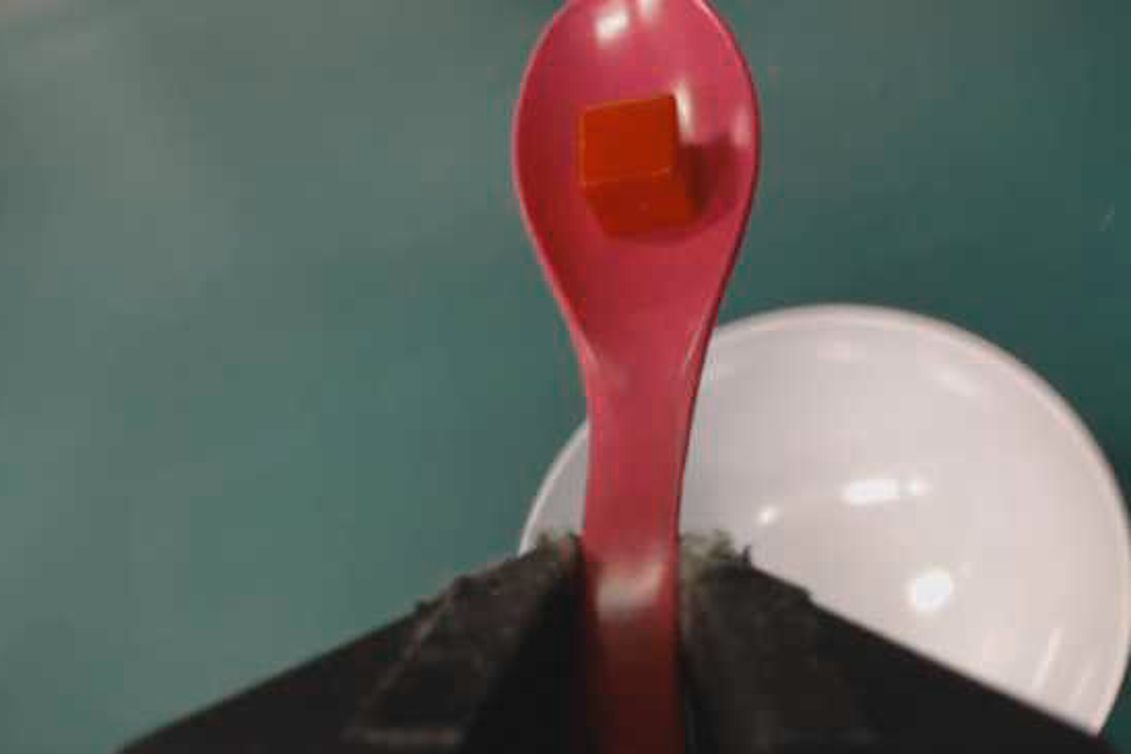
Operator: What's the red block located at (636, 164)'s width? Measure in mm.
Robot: The red block located at (636, 164): about 13mm.
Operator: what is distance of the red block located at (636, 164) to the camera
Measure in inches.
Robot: The red block located at (636, 164) sits about 6.4in away.
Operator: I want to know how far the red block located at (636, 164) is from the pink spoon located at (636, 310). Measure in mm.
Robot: 18mm or so.
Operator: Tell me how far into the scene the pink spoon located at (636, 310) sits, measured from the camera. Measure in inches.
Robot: I'd say 6.5in.
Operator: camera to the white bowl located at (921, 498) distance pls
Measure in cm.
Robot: About 37.8cm from the camera.
